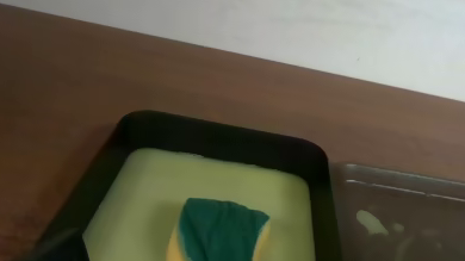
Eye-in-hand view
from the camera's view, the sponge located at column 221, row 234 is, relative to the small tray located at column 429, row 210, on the left.
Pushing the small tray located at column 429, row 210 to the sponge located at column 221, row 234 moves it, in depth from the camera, closer
